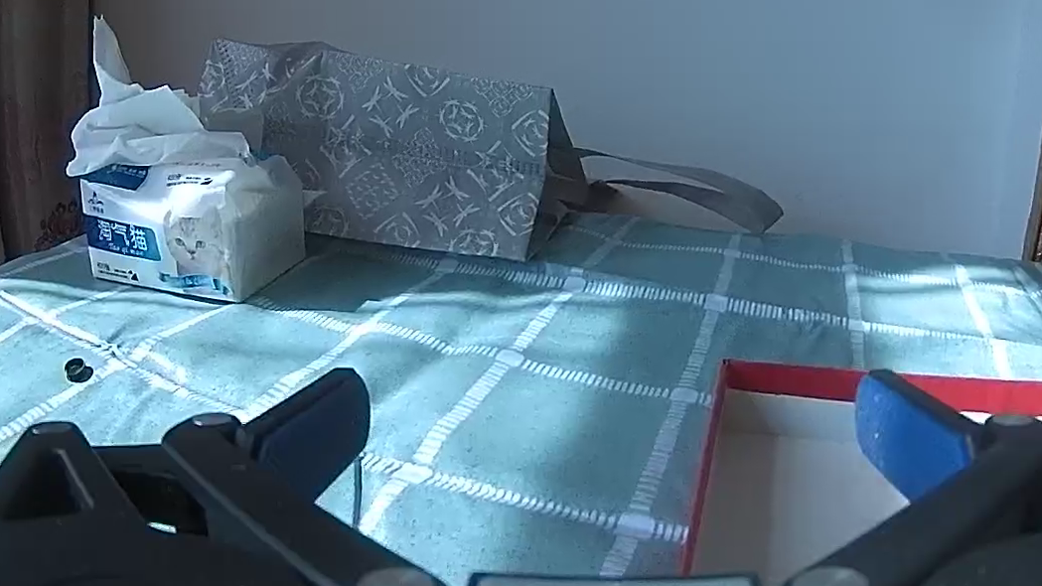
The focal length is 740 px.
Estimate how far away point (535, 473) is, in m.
0.281
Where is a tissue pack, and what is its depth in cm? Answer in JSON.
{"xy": [192, 230], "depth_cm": 38.5}
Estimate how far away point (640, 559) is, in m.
0.234
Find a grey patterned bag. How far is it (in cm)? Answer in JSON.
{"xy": [420, 151], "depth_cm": 50.3}
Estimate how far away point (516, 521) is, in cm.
24.9
